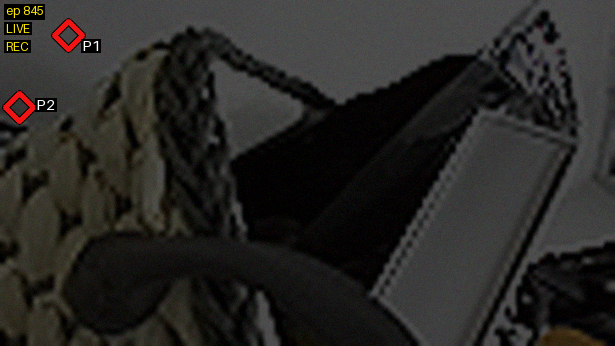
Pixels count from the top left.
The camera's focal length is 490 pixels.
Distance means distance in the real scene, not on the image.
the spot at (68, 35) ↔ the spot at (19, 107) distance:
3.8 in.
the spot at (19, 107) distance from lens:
19.9 in.
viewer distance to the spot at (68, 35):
19.0 in.
